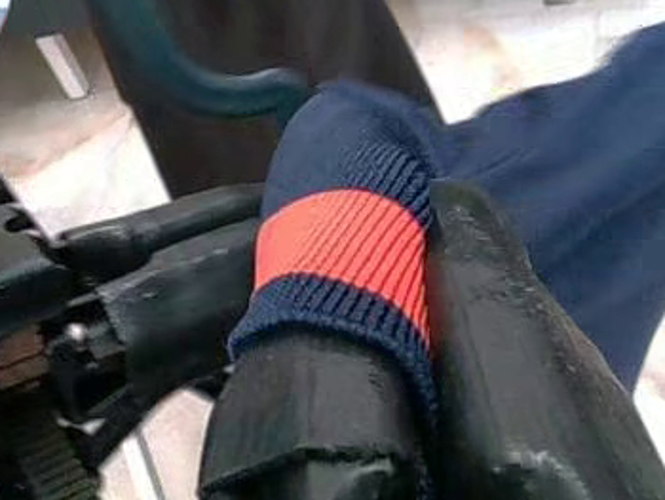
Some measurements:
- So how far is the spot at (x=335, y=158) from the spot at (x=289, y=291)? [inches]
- Around 1.0 in
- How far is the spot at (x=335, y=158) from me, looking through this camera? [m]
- Around 0.085 m
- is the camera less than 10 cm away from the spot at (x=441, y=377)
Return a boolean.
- True
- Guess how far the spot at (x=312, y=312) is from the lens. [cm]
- Around 6.2 cm
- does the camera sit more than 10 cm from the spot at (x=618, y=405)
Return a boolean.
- False
